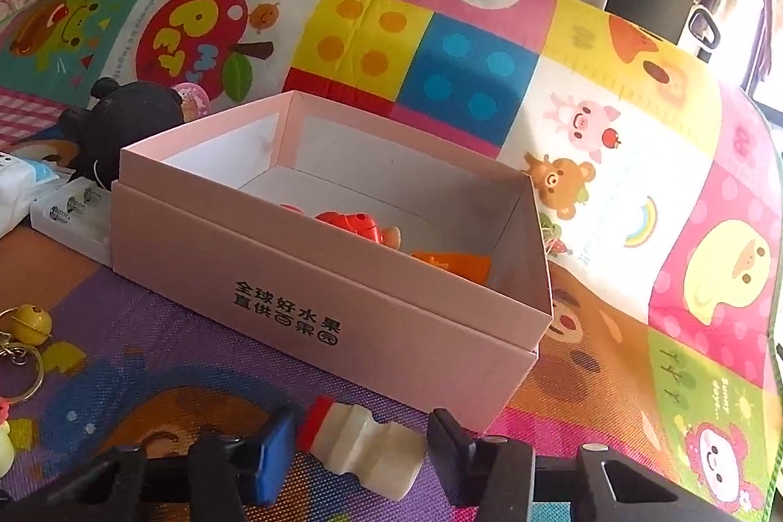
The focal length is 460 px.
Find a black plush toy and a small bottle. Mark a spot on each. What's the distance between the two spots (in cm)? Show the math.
Black plush toy: at (133, 112), depth ≈ 23.9 cm
Small bottle: at (385, 455), depth ≈ 15.0 cm
Gap across the image ≈ 22.7 cm
Depth gap = 23.9 − 15.0 = 8.9 cm
Straight-line distance = √(gap across the image² + depth gap²) = √(22.7² + 8.9²) = 24.4 cm
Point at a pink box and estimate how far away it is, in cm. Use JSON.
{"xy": [201, 225], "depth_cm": 17.7}
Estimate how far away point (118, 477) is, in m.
0.073
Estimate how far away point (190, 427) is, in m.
0.160
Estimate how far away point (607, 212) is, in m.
0.369
